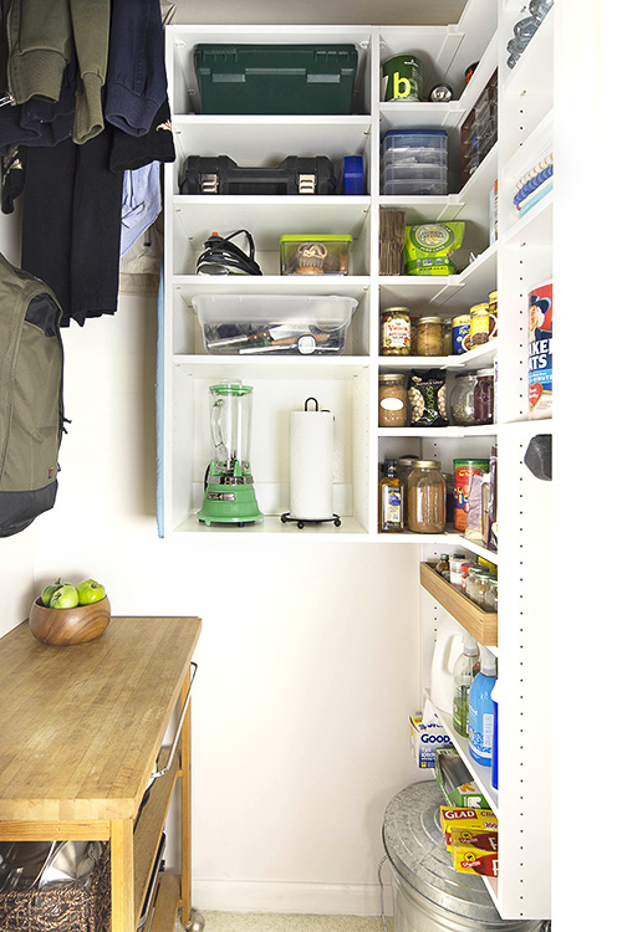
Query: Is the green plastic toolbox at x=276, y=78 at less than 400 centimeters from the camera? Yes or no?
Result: yes
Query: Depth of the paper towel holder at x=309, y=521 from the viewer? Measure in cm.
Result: 211.3 centimeters
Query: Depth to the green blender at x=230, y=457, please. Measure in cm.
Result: 225.3 centimeters
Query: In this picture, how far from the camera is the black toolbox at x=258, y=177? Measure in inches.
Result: 79.0 inches
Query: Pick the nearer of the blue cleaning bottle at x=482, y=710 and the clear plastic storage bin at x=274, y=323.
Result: the blue cleaning bottle
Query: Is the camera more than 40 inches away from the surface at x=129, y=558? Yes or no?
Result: yes
